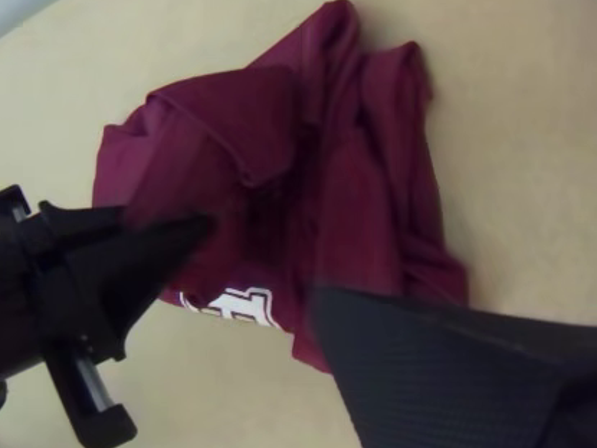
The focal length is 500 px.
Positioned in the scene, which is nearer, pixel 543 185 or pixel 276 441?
pixel 543 185

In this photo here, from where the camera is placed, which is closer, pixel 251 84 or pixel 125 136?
pixel 251 84

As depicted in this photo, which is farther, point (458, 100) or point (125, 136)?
point (125, 136)

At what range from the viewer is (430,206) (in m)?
0.302

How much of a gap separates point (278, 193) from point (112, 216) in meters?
0.124

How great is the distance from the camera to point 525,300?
0.275 m

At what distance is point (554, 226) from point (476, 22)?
0.438ft

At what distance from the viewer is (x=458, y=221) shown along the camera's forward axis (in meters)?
0.298

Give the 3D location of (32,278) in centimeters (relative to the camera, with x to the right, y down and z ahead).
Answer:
(-11.2, 2.6, 18.9)

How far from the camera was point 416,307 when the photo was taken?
0.265 feet

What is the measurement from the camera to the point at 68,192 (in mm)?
492

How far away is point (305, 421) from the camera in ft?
1.132

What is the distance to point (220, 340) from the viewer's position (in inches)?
15.15

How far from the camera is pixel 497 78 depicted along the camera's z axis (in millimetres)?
283

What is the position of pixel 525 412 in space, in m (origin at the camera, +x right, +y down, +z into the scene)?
(0.030, 0.024, 0.055)

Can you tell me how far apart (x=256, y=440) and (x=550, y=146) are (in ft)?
0.963

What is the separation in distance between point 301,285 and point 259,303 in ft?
0.125
